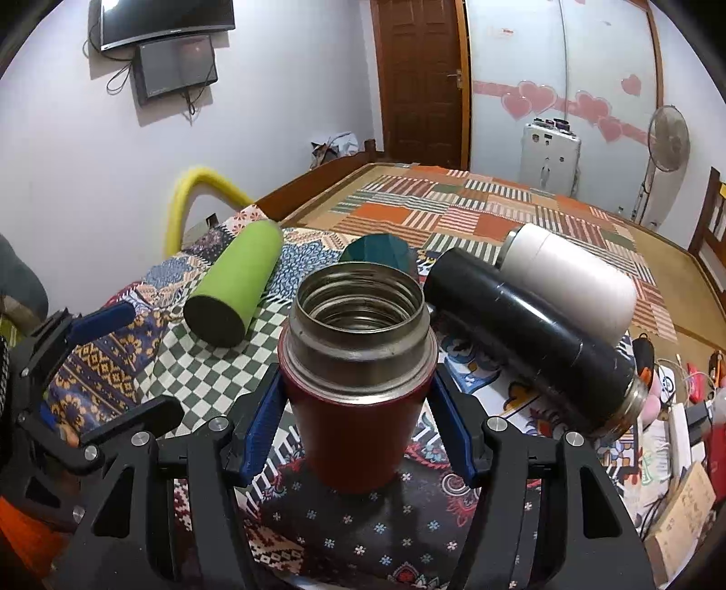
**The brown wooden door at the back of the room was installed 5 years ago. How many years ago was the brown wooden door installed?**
The brown wooden door was installed 5 years ago.

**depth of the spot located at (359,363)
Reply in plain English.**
The spot located at (359,363) is at a depth of 7.9 cm.

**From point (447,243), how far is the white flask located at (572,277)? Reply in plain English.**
Point (447,243) and the white flask located at (572,277) are 53.6 cm apart.

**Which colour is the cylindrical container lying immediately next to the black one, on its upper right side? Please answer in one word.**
White

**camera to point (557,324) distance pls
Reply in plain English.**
From the lens, point (557,324) is about 15.4 cm away.

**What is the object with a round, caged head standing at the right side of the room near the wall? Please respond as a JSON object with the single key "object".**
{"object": "fan"}

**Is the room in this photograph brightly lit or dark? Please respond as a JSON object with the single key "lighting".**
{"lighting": "brightly lit"}

